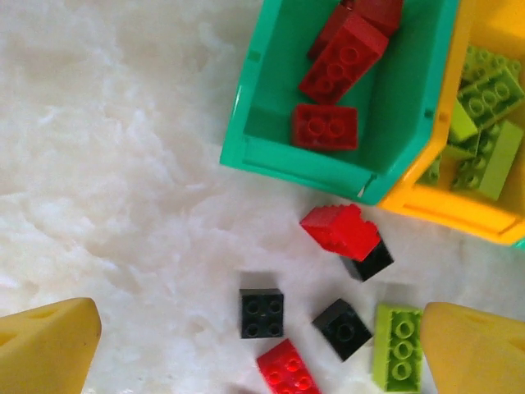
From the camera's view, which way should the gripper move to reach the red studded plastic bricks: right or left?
Right
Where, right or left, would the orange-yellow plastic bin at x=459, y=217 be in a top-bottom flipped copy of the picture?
Right
